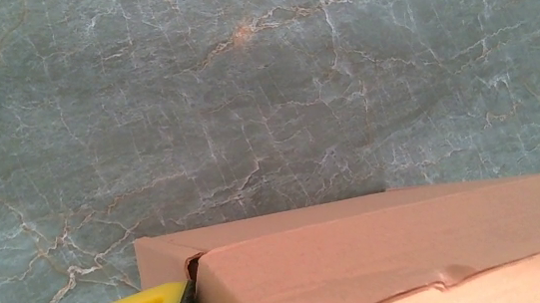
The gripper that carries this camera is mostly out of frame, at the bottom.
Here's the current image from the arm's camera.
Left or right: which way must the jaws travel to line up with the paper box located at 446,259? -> right
